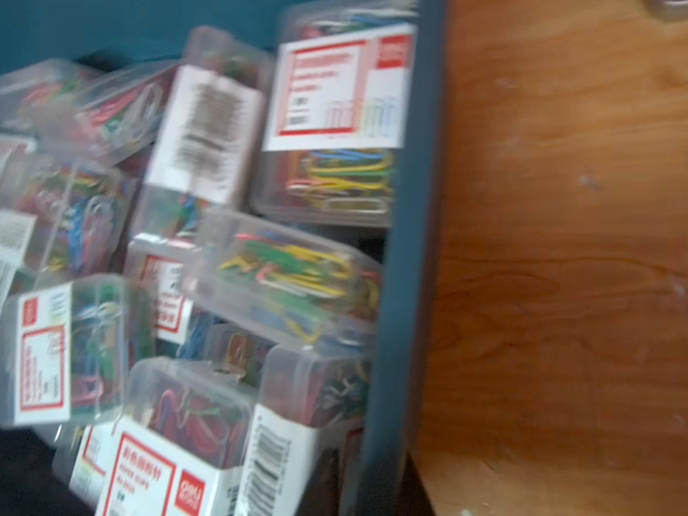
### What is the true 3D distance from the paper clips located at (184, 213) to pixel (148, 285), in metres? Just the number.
0.034

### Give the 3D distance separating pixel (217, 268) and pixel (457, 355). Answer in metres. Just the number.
0.093

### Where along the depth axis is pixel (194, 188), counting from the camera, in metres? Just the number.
0.155

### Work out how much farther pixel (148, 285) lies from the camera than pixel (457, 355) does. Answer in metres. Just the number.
0.024

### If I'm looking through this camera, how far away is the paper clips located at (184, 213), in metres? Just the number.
0.157

